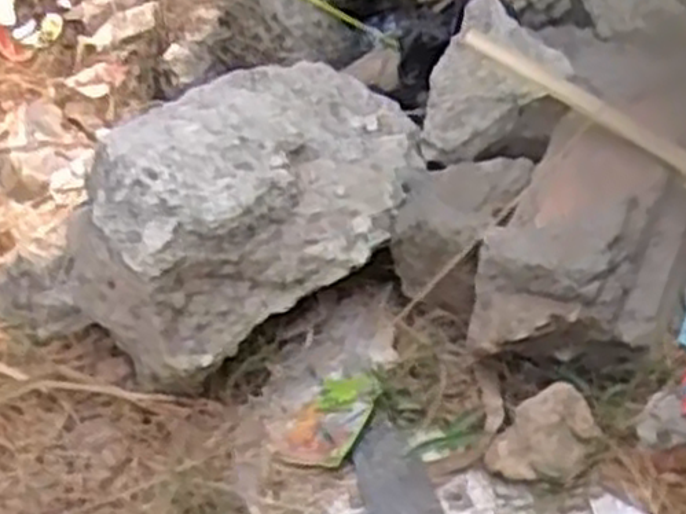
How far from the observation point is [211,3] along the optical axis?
1.22 metres

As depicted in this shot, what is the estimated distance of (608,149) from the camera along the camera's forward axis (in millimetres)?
927

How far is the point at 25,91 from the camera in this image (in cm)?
134.3

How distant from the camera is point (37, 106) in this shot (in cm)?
129.1

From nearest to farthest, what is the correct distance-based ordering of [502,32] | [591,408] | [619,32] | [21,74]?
[591,408], [502,32], [619,32], [21,74]

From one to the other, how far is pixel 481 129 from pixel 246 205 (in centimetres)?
29.3

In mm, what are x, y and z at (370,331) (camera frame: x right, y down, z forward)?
(28, 73, 1041)

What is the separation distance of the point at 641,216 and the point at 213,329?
1.241 ft

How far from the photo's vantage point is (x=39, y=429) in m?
1.00

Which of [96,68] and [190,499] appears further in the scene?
[96,68]

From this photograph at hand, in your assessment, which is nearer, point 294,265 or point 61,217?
point 294,265

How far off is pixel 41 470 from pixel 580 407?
18.83 inches

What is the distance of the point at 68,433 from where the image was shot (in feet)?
3.25

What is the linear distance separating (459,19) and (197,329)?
18.39 inches

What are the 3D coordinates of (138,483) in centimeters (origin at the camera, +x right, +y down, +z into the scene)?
(-17.5, 19.4, 93.7)

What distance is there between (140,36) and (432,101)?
0.44 meters

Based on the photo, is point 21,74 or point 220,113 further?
point 21,74

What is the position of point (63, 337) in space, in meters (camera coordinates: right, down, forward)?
(-0.270, 0.078, 1.060)

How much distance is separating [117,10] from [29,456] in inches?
26.16

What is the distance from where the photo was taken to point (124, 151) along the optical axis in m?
0.93

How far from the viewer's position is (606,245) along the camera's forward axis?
855 mm

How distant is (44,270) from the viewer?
3.480ft

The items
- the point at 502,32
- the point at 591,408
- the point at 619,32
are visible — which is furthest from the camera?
the point at 619,32
